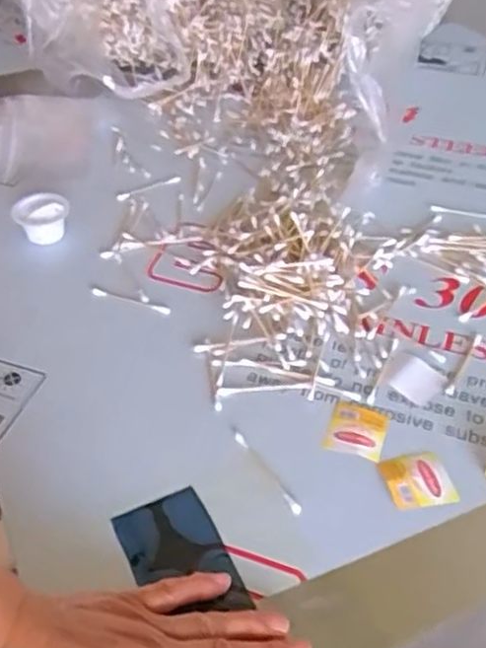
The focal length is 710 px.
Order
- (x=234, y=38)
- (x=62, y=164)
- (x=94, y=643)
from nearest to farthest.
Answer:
1. (x=94, y=643)
2. (x=62, y=164)
3. (x=234, y=38)

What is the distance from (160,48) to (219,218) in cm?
31.9

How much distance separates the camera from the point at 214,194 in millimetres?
741

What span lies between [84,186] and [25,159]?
87 millimetres

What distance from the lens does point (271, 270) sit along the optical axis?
60.5 centimetres

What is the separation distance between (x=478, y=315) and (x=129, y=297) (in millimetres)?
294

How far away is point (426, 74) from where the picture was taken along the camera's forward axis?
0.979 m

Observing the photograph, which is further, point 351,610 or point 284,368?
point 284,368

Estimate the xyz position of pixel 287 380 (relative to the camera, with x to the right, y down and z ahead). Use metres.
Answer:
(0.033, 0.043, 0.553)

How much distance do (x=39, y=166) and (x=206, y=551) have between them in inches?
19.12

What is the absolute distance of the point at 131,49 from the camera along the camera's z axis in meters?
0.890

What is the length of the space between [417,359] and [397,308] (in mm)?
58

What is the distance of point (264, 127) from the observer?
2.689 ft

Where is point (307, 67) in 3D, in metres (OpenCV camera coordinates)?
(0.072, -0.298, 0.840)

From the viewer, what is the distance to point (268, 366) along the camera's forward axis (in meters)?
0.561

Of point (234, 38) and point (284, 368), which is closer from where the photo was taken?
point (284, 368)

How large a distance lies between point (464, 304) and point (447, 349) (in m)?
0.059

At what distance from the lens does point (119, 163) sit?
770 mm

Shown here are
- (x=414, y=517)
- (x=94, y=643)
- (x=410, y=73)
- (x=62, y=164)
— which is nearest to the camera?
(x=94, y=643)

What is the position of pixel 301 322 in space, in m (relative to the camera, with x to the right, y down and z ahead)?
(0.046, -0.001, 0.589)

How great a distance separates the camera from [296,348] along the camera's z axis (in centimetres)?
57.6

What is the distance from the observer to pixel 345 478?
1.595 feet

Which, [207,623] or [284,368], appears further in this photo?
[284,368]
